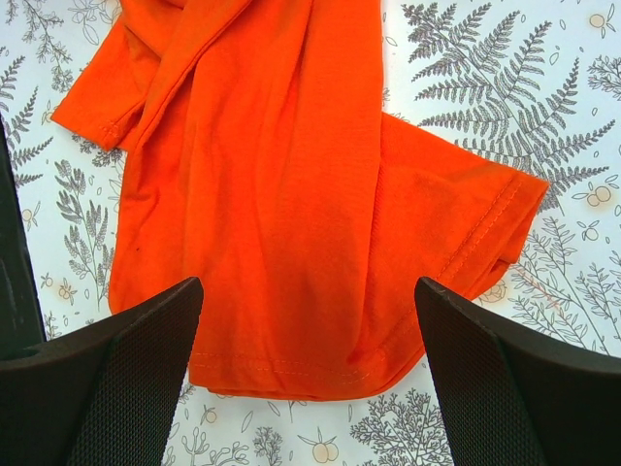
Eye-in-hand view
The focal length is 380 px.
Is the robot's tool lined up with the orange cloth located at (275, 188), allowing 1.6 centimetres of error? no
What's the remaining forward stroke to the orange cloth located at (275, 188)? 8.2 centimetres
